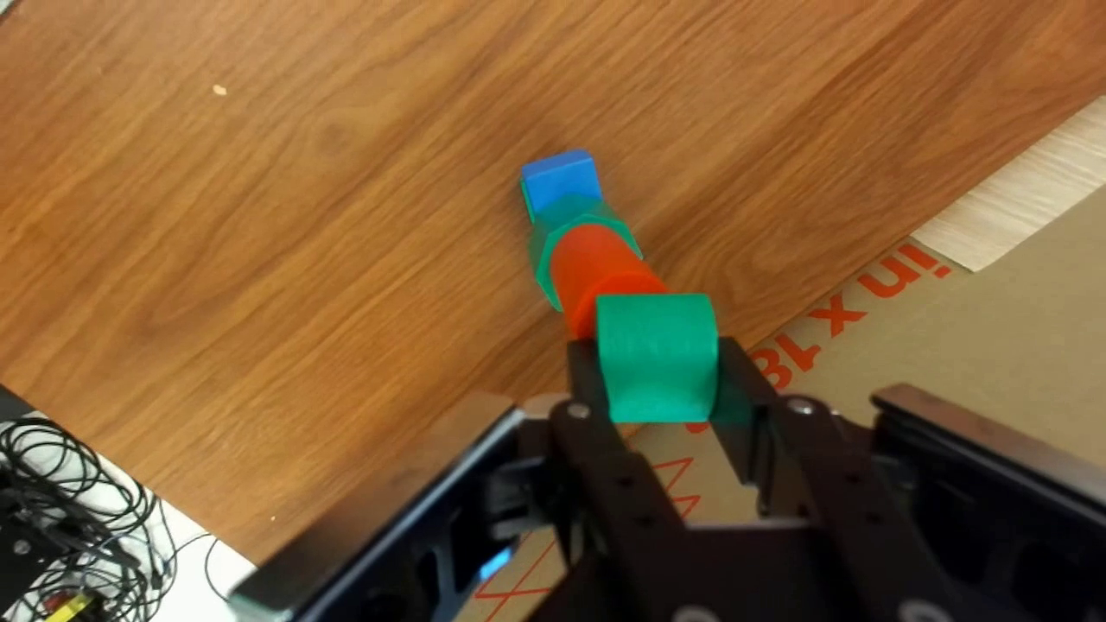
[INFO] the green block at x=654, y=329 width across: 2.9 cm.
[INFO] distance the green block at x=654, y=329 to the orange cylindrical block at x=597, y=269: 4.1 cm.
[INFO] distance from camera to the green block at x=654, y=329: 15.8 cm.
